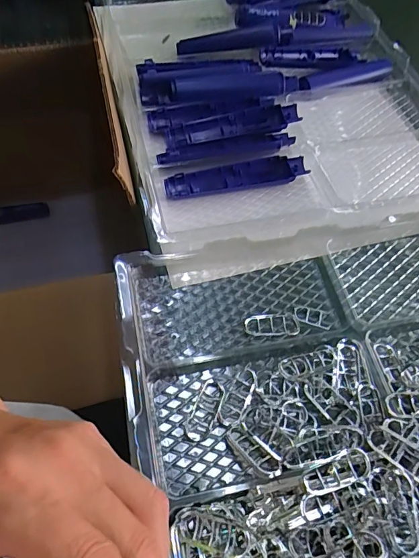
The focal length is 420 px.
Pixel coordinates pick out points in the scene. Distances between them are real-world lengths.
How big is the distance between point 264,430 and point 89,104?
57.4 centimetres

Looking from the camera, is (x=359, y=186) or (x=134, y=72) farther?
(x=134, y=72)

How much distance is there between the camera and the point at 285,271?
0.44 meters

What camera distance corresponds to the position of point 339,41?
654 millimetres

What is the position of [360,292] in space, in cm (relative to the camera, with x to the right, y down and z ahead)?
(15.7, 1.4, 43.2)

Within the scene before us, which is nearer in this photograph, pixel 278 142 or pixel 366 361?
pixel 366 361

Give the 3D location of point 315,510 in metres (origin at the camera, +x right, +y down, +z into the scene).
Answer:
(0.079, 0.172, 0.308)

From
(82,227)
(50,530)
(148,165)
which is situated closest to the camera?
(50,530)

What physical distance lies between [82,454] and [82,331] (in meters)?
0.43

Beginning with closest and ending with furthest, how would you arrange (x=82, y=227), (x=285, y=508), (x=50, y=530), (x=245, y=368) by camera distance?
(x=50, y=530) → (x=285, y=508) → (x=245, y=368) → (x=82, y=227)

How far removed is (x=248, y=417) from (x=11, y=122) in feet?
2.09

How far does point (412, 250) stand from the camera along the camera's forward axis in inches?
18.33

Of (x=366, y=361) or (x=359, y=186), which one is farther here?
(x=359, y=186)

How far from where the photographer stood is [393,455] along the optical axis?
32.0 cm

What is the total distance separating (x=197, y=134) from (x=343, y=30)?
1.112ft

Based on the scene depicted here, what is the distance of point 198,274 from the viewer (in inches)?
16.80

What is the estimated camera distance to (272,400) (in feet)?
1.18

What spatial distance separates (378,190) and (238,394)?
305mm

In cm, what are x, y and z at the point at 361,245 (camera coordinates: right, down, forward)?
(17.0, -3.7, 46.3)

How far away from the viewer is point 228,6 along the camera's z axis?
0.69 meters

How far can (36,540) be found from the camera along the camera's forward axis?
0.480 feet

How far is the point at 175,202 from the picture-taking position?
478 mm

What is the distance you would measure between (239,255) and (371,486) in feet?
0.77
